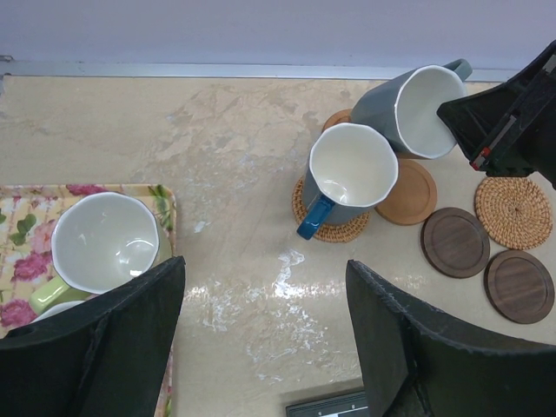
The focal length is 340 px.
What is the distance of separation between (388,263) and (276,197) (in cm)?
15.8

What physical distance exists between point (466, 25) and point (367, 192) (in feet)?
0.981

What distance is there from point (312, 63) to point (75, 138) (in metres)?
0.336

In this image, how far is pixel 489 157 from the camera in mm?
264

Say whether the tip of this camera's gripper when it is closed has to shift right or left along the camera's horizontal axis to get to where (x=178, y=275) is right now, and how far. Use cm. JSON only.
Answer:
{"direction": "left", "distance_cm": 3.5}

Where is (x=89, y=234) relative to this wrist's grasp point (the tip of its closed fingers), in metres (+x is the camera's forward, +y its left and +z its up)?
(0.142, 0.159, 0.005)

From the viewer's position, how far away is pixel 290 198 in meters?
0.421

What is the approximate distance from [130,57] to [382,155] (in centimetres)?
36.7

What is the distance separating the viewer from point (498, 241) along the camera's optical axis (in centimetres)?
42.9

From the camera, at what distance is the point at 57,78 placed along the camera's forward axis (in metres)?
0.434

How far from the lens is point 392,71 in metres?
0.495

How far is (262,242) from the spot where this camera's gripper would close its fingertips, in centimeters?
25.5

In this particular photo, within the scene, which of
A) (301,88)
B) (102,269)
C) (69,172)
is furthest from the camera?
(301,88)

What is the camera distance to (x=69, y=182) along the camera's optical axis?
398 mm

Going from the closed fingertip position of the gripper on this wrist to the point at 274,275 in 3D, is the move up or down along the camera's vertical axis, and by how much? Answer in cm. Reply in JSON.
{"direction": "down", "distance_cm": 5.0}

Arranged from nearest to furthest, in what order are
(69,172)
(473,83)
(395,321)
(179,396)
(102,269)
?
(395,321) → (102,269) → (179,396) → (69,172) → (473,83)

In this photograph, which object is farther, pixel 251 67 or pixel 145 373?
pixel 251 67

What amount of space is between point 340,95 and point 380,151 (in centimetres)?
17.9

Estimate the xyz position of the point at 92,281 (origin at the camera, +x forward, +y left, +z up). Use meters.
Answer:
(0.277, 0.158, -0.058)

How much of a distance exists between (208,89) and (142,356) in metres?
0.410

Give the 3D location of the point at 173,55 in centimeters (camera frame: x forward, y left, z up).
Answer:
(46.1, 15.1, 21.4)

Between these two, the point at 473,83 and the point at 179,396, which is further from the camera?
the point at 473,83

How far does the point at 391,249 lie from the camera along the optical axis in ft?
1.364

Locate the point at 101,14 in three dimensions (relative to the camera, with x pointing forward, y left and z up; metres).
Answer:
(0.397, 0.217, 0.234)

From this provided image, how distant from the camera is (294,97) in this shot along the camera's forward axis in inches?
18.17

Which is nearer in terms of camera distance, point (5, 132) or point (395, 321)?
point (395, 321)

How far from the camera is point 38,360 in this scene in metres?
0.058
